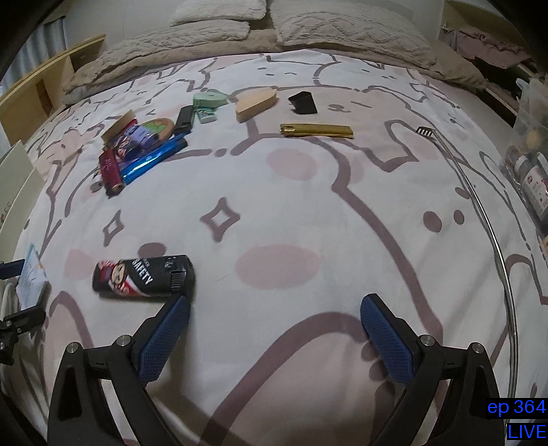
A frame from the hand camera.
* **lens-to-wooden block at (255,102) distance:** 22.5 centimeters
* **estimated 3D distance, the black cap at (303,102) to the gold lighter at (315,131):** 6.3 centimeters
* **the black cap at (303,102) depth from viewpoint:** 22.4 centimeters
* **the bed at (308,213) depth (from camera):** 14.3 centimeters
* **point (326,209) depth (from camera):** 14.5 centimeters
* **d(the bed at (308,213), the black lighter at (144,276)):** 11.4 centimeters
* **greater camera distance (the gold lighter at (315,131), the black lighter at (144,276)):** The gold lighter
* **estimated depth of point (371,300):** 9.8 centimeters
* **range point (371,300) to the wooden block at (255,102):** 24.7 centimeters
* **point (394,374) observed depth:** 6.3 centimeters
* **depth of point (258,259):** 12.5 centimeters
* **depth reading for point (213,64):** 39.3 centimeters
